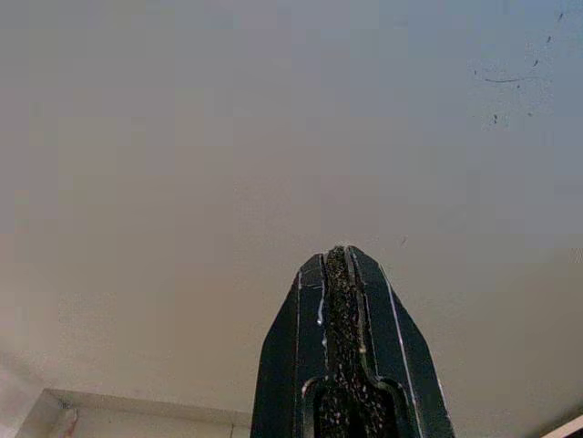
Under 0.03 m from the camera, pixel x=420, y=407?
no
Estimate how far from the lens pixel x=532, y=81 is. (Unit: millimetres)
around 197 mm
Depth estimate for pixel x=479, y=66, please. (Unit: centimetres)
around 19.5 cm
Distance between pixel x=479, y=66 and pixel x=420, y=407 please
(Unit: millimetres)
around 192 mm
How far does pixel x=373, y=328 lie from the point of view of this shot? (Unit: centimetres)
around 7.2 cm
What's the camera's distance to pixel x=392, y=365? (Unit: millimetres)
around 66 mm
